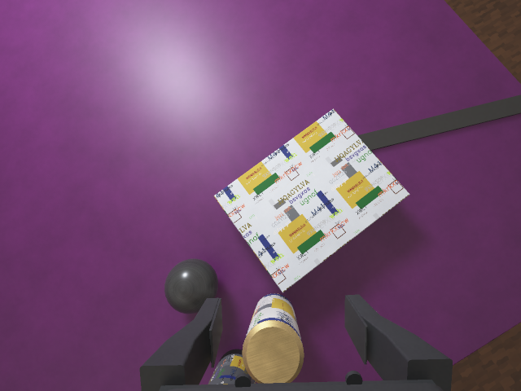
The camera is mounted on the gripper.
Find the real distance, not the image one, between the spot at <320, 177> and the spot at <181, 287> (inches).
8.4 inches

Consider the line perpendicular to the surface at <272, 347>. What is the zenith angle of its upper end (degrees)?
0°

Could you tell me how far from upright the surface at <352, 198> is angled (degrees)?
90°

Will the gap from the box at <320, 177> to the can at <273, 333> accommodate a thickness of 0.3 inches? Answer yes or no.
yes

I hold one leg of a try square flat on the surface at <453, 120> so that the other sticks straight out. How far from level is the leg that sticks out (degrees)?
90°

